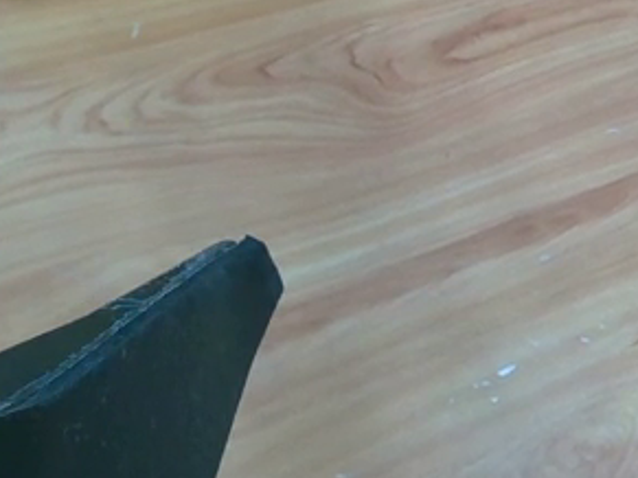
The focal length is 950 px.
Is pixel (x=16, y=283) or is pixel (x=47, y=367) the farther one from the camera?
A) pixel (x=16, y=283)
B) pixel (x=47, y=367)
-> A
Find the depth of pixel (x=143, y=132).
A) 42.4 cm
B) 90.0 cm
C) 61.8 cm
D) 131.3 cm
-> A
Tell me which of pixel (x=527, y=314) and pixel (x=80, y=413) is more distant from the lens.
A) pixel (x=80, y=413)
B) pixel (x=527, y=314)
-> B
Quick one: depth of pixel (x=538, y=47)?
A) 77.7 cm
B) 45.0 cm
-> B
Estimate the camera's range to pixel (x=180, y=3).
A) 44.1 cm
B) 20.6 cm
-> A
